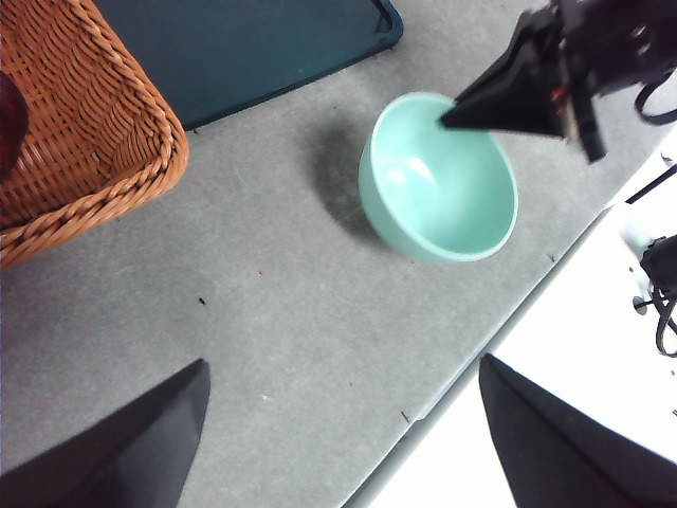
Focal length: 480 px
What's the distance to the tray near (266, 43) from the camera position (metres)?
Around 0.389 m.
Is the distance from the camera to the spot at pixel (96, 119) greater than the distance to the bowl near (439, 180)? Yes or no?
No.
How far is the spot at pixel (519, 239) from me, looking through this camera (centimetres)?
It's roughly 44.2 cm from the lens.
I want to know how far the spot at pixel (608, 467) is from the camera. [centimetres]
Looks like 7.3 cm.
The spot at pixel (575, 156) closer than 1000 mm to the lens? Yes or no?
Yes.
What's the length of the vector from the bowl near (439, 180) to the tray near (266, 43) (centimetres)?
It comes to 17.8 cm.
